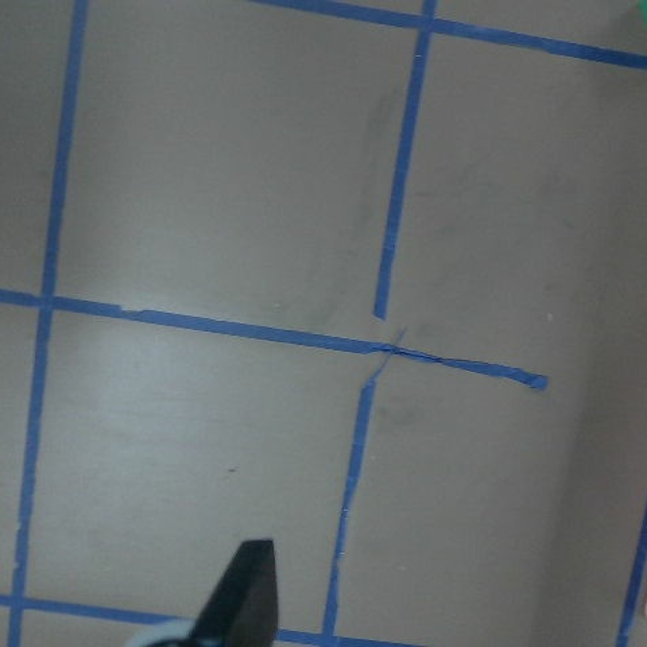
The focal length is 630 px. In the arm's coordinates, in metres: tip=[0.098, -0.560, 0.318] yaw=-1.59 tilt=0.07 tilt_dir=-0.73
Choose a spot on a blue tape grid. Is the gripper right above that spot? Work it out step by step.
Blue tape grid: at (429, 26)
Going straight down, the gripper lands at: (415, 381)
Error right in the image ≈ 0.015 m
Error up in the image ≈ 0.256 m
Image right, in the arm's axes = (cos(yaw), sin(yaw)) = (cos(-1.59), sin(-1.59)) = (-0.019, -1.000)
Image up, in the arm's axes = (-sin(yaw), cos(yaw)) = (1.000, -0.019)
Move = error right × image right + error up × image up = 0.015 × (-0.019, -1.000) + 0.256 × (1.000, -0.019) = (0.256, -0.020) m
New position = tip + move = (0.098, -0.560) + (0.256, -0.020) = (0.354, -0.580) m
Length of the move = √(0.256² + (-0.020)²) = 0.257 m
Lined up (within 0.02 m)? 0.257 ≥ 0.02, so no
